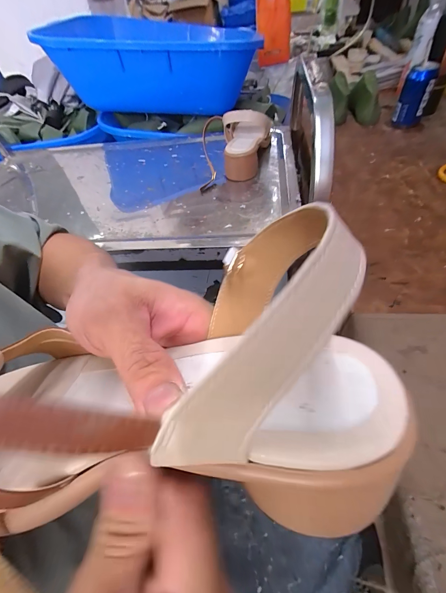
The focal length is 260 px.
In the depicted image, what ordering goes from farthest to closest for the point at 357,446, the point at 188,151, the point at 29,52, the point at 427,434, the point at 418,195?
the point at 29,52
the point at 188,151
the point at 418,195
the point at 427,434
the point at 357,446

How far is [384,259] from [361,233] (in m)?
0.079

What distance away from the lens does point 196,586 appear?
0.084 metres

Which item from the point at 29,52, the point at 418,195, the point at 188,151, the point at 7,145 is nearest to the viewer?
the point at 418,195

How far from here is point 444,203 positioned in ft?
1.511

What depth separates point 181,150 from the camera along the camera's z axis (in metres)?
0.668

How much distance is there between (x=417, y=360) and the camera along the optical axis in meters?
0.295

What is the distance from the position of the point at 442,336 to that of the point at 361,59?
135.3 centimetres

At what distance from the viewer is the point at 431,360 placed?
292 mm

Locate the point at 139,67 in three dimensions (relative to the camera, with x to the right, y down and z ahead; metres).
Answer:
(-0.211, -0.584, 0.663)

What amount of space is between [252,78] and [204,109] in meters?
1.700

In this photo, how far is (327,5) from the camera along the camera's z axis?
5.535 ft

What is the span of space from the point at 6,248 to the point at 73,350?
0.133m

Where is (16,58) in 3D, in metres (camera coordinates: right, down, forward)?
(-0.828, -0.956, 1.055)

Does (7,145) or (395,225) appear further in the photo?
(7,145)

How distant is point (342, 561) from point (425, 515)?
6.67 inches

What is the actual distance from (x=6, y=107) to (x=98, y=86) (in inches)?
22.11

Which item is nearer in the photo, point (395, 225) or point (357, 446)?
point (357, 446)

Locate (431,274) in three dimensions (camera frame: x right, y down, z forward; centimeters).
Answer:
(30.2, -3.1, 36.9)

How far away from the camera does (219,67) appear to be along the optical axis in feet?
2.216

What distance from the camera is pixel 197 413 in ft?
0.200

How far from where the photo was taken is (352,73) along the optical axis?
1026 millimetres

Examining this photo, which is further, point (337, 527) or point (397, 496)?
point (397, 496)
